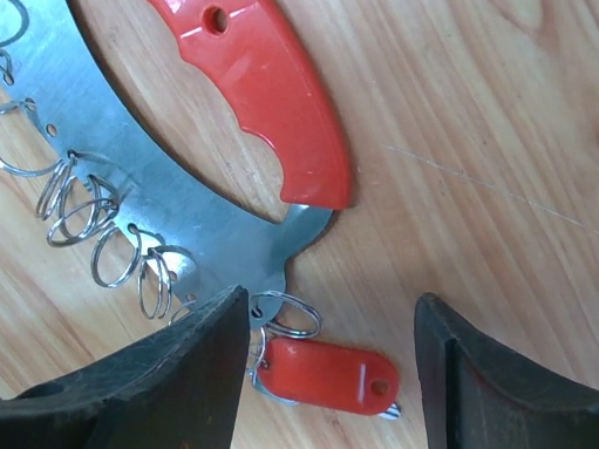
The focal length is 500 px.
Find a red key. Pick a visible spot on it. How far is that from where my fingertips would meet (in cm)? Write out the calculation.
Where the fingertips would meet: at (330, 302), depth ≈ 14.9 cm
Red key: at (326, 376), depth ≈ 16.8 cm
Forward = object depth − fingertip depth = 16.8 − 14.9 = 1.9 cm
Right of the fingertips ≈ -0.2 cm
Down from the fingertips ≈ 2.7 cm
Distance = √(forward² + right² + down²) = √(1.9² + (-0.2)² + 2.7²) = 3.3 cm
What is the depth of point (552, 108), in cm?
12.1
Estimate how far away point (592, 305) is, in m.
0.137
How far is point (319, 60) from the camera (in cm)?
13.3
